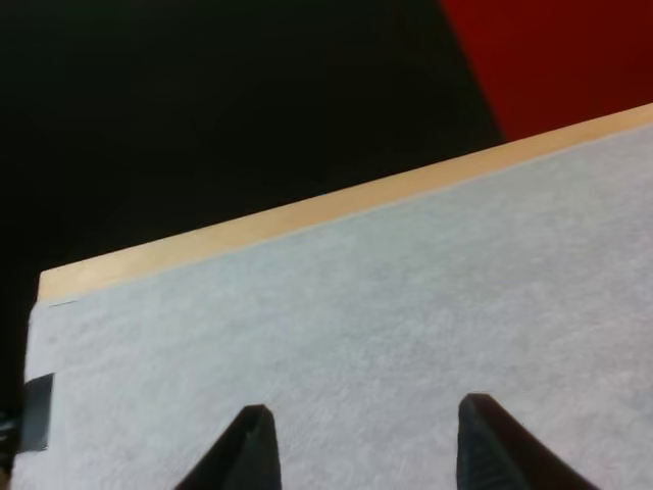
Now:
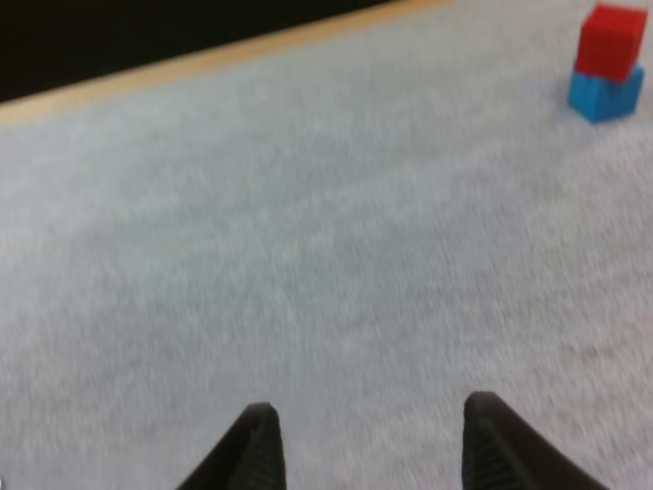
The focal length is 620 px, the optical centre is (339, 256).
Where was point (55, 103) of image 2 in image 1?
[121, 269]
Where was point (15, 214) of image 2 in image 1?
[88, 434]
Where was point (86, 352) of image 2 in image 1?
out of view
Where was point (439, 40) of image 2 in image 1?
[536, 207]
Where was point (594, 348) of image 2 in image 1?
out of view
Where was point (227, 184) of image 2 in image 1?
[318, 407]
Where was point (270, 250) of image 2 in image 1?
out of view
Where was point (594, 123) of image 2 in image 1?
out of view
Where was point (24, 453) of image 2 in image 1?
out of view
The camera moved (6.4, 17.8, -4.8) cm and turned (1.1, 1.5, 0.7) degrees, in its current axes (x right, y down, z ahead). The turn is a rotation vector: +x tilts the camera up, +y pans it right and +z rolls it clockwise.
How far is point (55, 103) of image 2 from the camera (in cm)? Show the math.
Match in image 1: (121, 269)
Lens distortion: small
With the camera's turn undone = (121, 269) rotated by (-1.1, -1.5, -0.7) degrees = (103, 284)
Parallax in y = 284 - 103 = 181 px
Pixels from centre = 284 - 256 = 28 px
Depth = (focal length · move down - pixels from centre · move ahead) / parallax = (620 · 17.8 - 28 · (-4.8)) / 181 = (11036 - (-134.4)) / 181 = 11170.4 / 181 = 61.7 cm
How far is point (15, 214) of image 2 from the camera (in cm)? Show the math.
Match in image 1: (88, 434)
Lens distortion: small
With the camera's turn undone = (88, 434) rotated by (-1.1, -1.5, -0.7) degrees = (70, 452)
Parallax in y = 452 - 214 = 238 px
Pixels from centre = 452 - 256 = 196 px
Depth = (focal length · move down - pixels from centre · move ahead) / parallax = (620 · 17.8 - 196 · (-4.8)) / 238 = (11036 - (-940.8)) / 238 = 11976.8 / 238 = 50.3 cm
